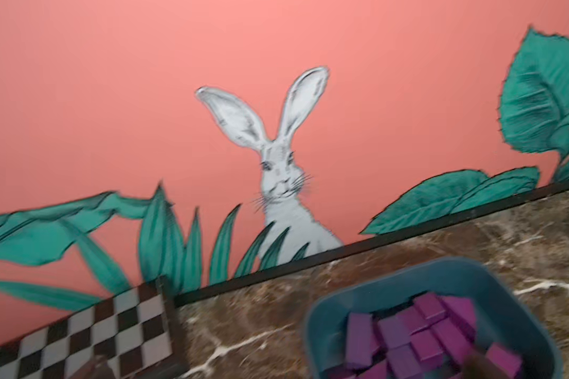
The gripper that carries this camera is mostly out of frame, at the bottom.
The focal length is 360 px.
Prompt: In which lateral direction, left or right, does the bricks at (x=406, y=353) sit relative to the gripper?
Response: Right.

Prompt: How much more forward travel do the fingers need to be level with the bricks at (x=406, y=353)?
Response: ~21.4 centimetres.

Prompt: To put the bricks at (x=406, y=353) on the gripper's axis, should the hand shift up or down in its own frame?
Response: Down.

